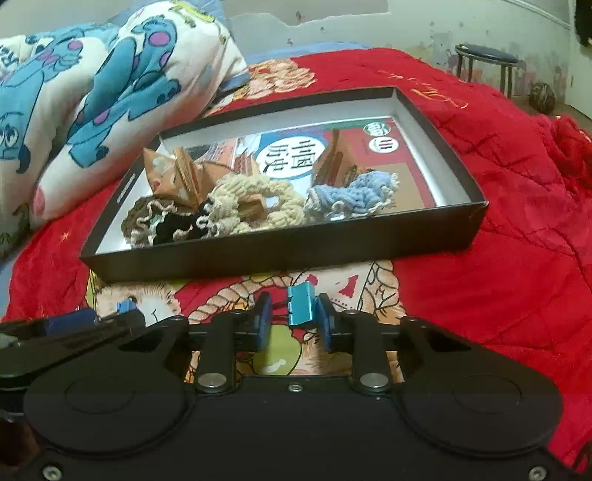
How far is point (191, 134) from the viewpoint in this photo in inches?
12.74

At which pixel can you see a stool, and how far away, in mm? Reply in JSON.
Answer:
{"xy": [488, 54], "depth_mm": 715}

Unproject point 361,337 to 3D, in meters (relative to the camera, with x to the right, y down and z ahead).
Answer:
(0.020, 0.032, 0.078)

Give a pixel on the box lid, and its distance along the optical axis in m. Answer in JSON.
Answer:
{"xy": [281, 254], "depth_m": 0.171}

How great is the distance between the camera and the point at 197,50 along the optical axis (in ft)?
1.130

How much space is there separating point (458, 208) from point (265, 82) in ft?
1.562

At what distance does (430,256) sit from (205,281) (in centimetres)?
15.8

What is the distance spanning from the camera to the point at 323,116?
1.002ft

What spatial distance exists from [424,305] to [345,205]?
0.076 meters

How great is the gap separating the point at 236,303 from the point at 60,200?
14.18 inches

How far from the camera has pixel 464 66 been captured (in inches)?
37.01

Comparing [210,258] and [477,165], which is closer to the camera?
[210,258]

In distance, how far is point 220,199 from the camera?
0.168 m

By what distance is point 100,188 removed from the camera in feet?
1.106

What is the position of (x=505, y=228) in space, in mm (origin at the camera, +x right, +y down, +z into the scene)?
(159, -4, 164)

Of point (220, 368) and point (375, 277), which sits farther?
point (375, 277)

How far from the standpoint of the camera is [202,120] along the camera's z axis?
0.315m

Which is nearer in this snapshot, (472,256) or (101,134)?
(472,256)

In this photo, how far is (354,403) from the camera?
49 mm
